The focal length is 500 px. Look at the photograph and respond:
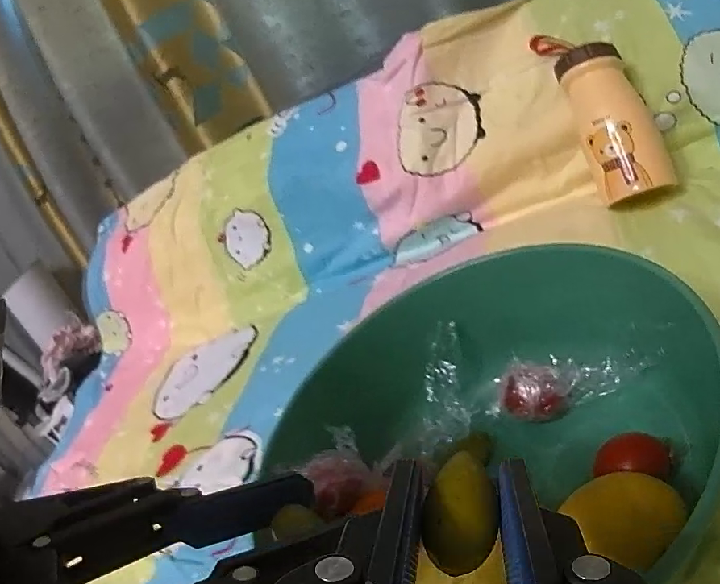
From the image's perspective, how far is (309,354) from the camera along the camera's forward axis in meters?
0.458

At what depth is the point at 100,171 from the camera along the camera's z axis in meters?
1.112

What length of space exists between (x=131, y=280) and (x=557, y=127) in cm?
63.2

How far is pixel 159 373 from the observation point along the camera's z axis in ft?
2.120

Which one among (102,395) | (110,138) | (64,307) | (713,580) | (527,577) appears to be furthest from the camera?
(64,307)

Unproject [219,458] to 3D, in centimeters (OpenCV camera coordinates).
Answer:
(-12.4, 13.7, 39.7)

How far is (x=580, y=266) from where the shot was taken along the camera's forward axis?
220 millimetres

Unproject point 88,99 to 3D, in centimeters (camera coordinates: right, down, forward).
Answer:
(-67.5, -47.2, 101.5)

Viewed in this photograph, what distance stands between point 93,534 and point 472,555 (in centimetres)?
12.9

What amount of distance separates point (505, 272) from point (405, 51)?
1.050 ft

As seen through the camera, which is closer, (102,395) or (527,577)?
(527,577)

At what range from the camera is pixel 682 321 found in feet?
0.534

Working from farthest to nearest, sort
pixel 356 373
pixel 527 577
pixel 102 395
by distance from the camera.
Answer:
pixel 102 395
pixel 356 373
pixel 527 577

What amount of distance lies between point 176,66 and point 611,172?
92.4 centimetres

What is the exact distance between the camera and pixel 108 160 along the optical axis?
1.081 metres

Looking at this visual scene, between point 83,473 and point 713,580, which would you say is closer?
point 713,580

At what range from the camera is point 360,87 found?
0.538 metres

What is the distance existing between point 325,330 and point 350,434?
0.231 m

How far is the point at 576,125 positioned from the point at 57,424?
0.937 meters

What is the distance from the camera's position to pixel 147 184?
3.697 feet

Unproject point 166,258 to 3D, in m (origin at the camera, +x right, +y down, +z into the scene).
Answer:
(-0.283, -0.053, 0.685)

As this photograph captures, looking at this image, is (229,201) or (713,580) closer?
(713,580)

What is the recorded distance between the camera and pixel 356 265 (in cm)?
56.9
